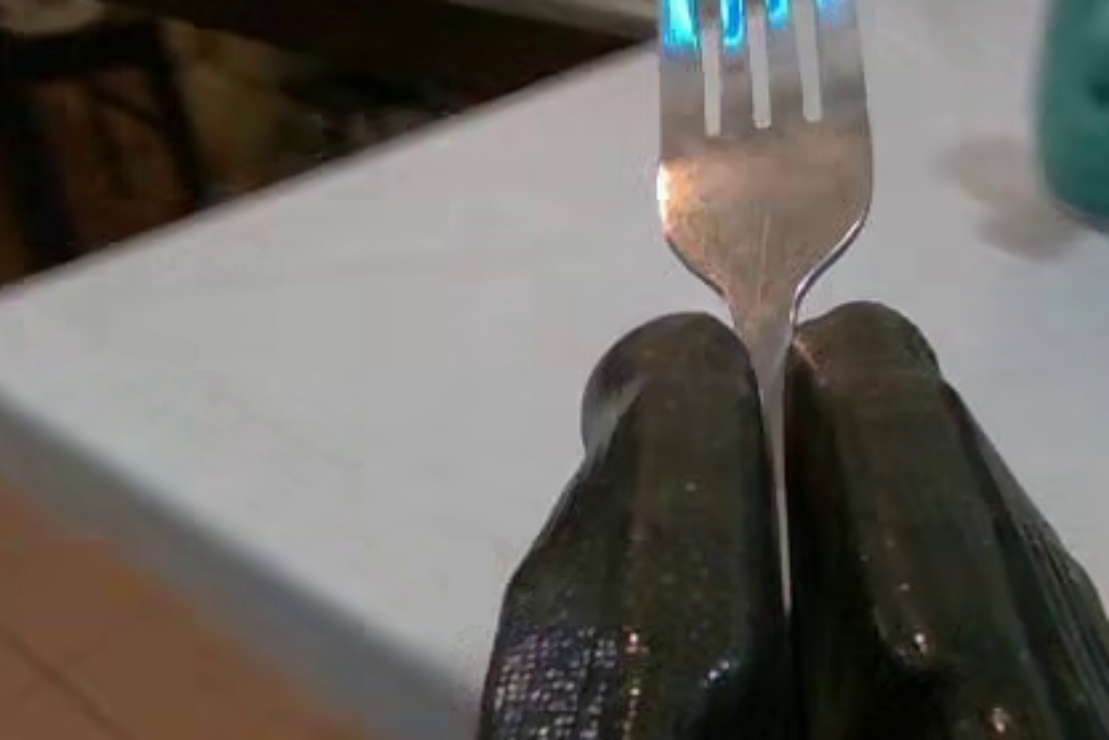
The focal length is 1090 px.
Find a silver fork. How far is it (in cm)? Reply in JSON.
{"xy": [761, 206], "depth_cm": 11.5}
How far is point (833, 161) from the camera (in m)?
0.117
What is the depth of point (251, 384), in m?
0.283
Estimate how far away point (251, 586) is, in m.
0.226
